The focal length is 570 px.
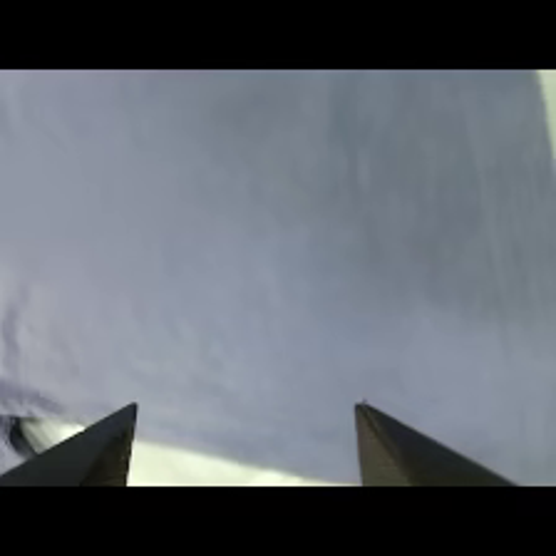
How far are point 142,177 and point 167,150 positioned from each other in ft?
0.08

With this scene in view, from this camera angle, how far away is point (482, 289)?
0.641 feet

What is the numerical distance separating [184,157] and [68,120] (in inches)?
3.28

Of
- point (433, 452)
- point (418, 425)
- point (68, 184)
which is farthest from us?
point (68, 184)

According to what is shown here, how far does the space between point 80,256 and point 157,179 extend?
0.305 feet

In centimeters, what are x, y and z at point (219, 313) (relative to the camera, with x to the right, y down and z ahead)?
(-1.1, 0.3, 28.5)

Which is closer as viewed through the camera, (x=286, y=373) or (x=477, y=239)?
(x=477, y=239)

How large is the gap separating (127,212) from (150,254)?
0.082ft

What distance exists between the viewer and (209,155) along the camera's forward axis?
249mm

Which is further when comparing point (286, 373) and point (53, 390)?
point (53, 390)

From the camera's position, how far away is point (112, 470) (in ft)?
0.55

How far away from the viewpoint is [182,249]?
28.4 centimetres

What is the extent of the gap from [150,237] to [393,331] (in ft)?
0.45

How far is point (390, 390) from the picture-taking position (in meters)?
0.24

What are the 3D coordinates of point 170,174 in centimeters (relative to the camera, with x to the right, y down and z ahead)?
(-3.4, -6.3, 26.9)

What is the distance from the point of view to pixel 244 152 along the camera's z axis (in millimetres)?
236

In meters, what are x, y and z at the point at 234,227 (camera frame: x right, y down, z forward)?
(-0.003, -0.037, 0.256)

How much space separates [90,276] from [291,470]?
16.4cm

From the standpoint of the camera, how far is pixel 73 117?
0.974 ft

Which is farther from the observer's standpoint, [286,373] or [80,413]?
[80,413]

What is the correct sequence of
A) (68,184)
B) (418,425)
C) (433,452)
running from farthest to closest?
(68,184)
(418,425)
(433,452)

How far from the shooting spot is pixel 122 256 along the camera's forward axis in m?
0.32

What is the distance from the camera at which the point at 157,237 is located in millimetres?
292
